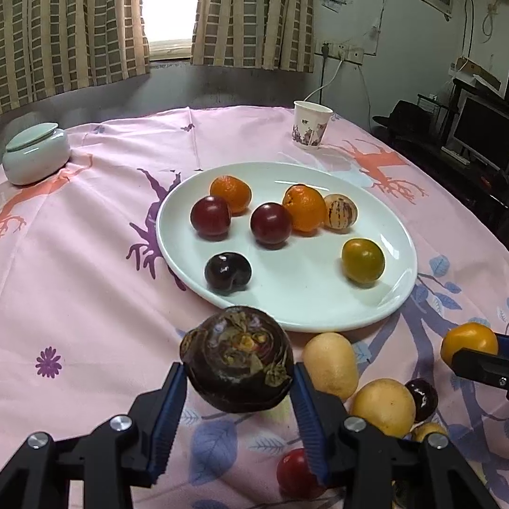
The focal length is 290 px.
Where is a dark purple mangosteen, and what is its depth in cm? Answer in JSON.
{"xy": [237, 359], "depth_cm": 10.3}
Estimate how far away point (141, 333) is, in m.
0.209
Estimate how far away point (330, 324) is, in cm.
18.2
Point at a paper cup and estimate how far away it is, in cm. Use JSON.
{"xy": [311, 125], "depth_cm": 43.1}
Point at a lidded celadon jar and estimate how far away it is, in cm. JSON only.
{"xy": [36, 154], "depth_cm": 35.6}
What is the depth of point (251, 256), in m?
0.264
